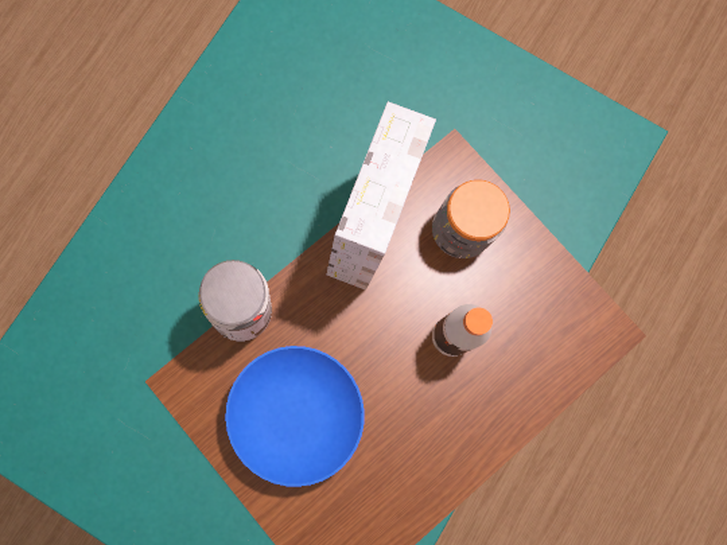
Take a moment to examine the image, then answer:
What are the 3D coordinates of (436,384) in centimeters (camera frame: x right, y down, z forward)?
(9.3, 14.3, 96.5)

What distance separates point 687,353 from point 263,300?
117.5 centimetres

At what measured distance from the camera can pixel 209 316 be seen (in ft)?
2.733

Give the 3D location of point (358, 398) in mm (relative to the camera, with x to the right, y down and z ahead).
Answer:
(-6, 155, 912)

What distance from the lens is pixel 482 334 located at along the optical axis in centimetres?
85.6

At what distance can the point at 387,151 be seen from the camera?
79.9 centimetres

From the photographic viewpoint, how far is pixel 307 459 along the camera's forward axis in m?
0.920

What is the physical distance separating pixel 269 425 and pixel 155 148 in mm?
402

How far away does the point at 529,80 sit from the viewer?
1.065 m

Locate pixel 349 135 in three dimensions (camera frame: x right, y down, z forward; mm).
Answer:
(-20, -187, 1025)

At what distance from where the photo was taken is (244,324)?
0.835 meters

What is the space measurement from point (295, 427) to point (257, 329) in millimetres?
138

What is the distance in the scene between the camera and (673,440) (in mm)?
1627

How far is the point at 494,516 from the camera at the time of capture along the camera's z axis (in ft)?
5.119

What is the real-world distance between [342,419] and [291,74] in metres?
0.475

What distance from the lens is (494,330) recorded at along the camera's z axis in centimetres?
98.7

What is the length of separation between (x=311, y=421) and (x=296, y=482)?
0.269 ft

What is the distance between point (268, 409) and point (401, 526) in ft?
0.720
